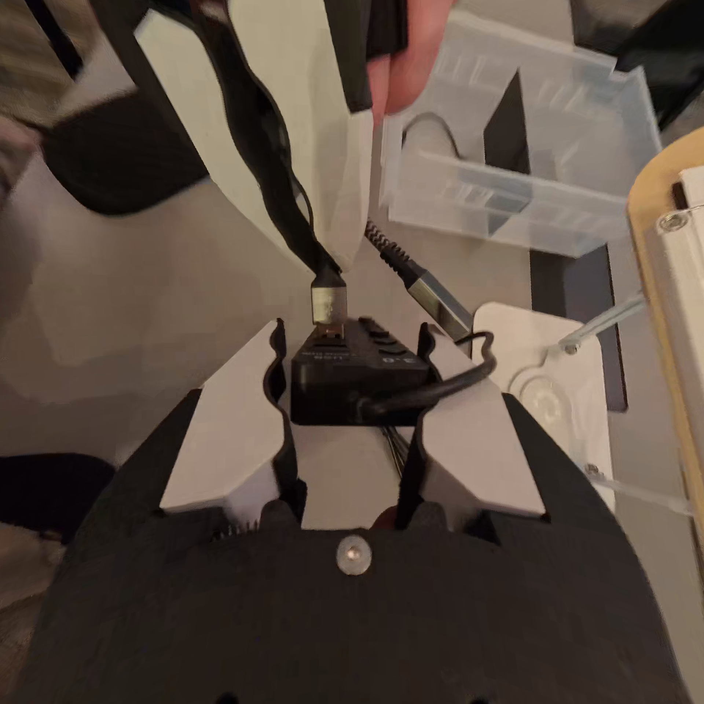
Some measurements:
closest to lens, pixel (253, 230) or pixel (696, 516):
pixel (696, 516)
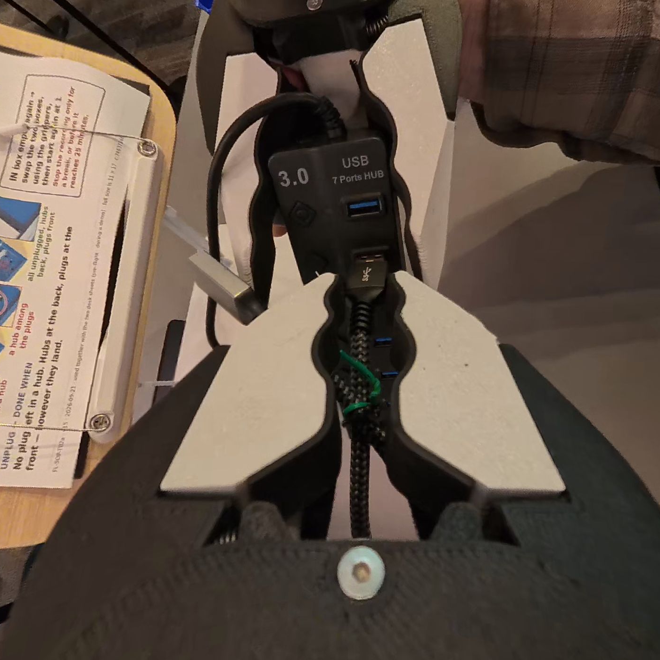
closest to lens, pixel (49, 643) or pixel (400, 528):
pixel (49, 643)
